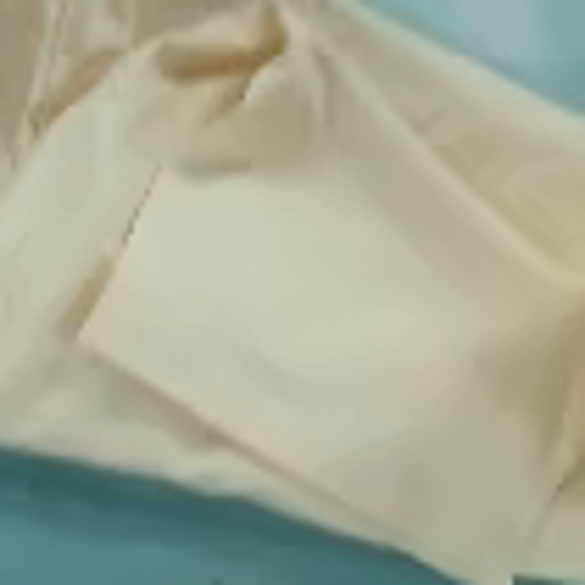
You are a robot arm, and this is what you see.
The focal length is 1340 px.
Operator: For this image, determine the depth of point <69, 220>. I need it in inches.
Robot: 16.7
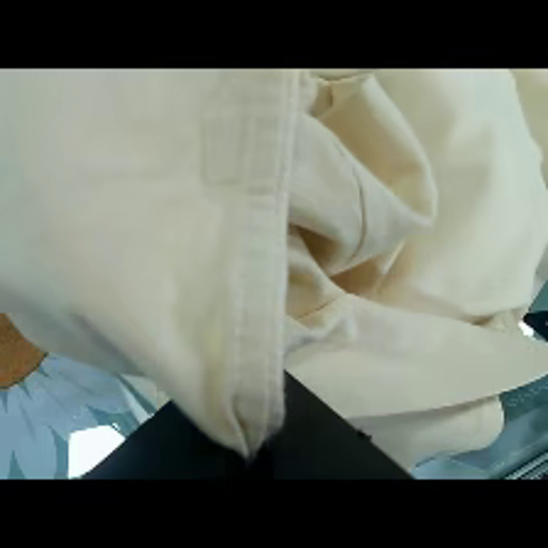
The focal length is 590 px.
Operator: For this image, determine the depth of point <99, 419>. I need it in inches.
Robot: 9.0
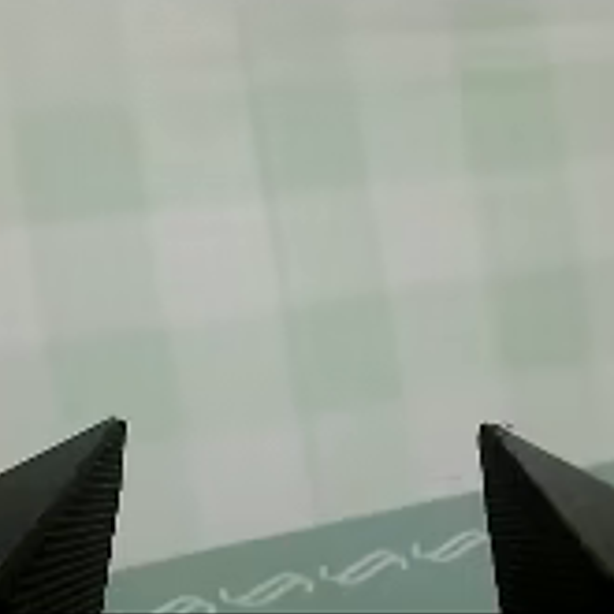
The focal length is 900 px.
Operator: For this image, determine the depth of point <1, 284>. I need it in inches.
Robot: 11.3
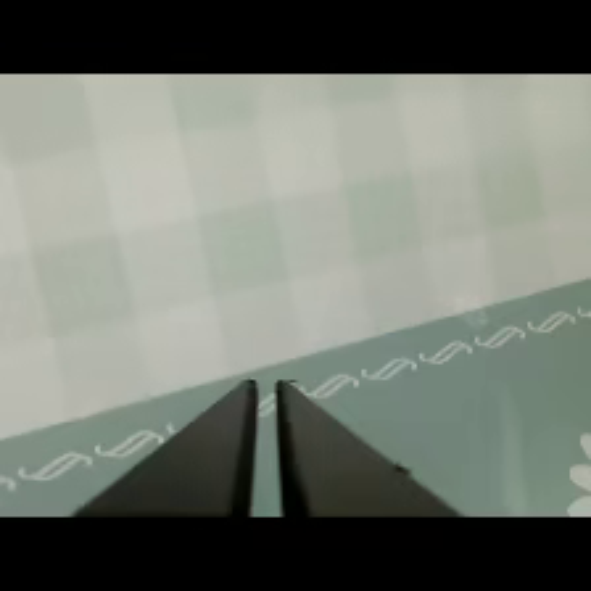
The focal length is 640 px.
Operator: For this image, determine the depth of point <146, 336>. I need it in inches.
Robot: 12.1
